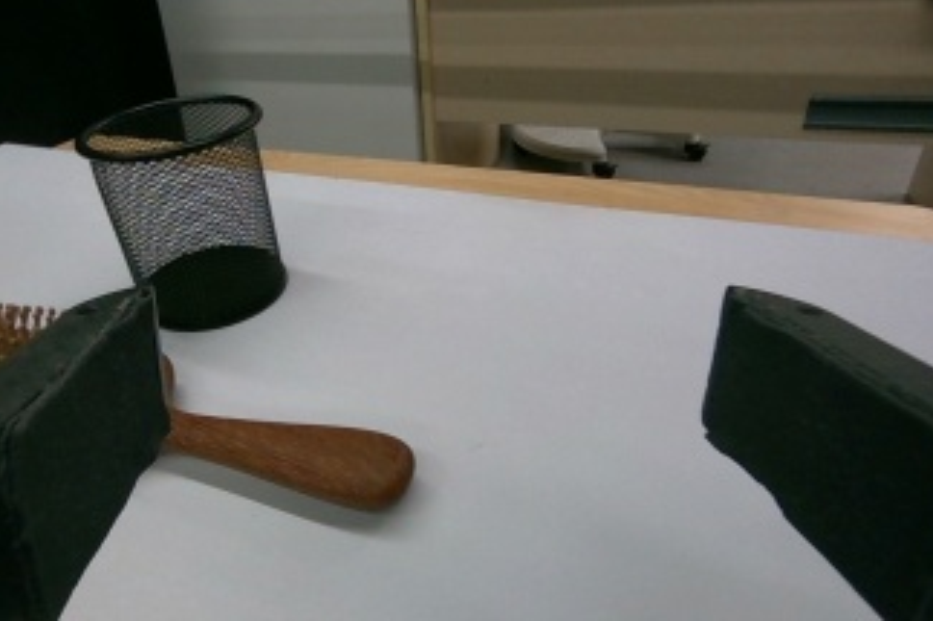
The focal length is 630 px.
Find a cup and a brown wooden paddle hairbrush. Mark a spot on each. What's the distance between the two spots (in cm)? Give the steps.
Cup: at (171, 151), depth ≈ 27.3 cm
Brown wooden paddle hairbrush: at (342, 463), depth ≈ 21.5 cm
Gap in the image plane ≈ 14.1 cm
Depth gap = 27.3 - 21.5 = 5.8 cm
Distance = sqrt(gap in the image plane^2 + depth gap^2) = sqrt(14.1^2 + 5.8^2) = 15.2 cm
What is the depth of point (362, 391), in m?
0.273
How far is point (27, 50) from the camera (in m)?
1.133
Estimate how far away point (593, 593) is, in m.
0.185
